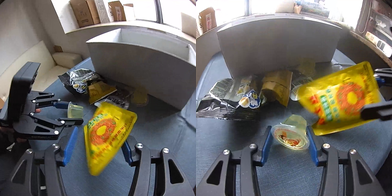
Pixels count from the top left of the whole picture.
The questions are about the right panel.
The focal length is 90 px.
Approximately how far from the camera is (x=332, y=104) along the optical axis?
12.0 centimetres

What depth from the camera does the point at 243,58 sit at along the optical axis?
14.4cm

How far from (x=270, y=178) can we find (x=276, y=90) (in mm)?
124

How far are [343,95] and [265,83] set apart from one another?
0.375 ft

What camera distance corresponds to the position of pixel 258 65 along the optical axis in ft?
0.574

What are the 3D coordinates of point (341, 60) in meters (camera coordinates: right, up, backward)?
(0.174, 0.139, -0.291)

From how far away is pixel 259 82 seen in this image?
14.9 cm

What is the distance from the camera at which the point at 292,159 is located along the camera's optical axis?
105 mm

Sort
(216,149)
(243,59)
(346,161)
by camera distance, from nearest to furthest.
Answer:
(346,161), (216,149), (243,59)

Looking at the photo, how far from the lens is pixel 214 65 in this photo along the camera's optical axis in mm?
216

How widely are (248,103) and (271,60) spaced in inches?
4.44

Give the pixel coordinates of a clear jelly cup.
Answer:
(290, 135)

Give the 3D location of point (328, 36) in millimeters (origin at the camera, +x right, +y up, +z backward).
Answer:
(89, 156, -186)

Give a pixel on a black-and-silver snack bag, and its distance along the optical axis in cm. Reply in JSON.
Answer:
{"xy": [230, 99], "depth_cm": 10.3}

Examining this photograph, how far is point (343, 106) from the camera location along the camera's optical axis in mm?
113

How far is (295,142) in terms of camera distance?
0.095 m

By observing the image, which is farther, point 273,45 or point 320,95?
point 273,45

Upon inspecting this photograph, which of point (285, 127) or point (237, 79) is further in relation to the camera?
point (237, 79)

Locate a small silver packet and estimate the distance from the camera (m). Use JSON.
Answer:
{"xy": [299, 84], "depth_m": 0.162}

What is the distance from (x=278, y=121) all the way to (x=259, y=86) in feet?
0.206

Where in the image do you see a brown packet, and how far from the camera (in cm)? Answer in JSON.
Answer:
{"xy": [276, 87], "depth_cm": 13.1}
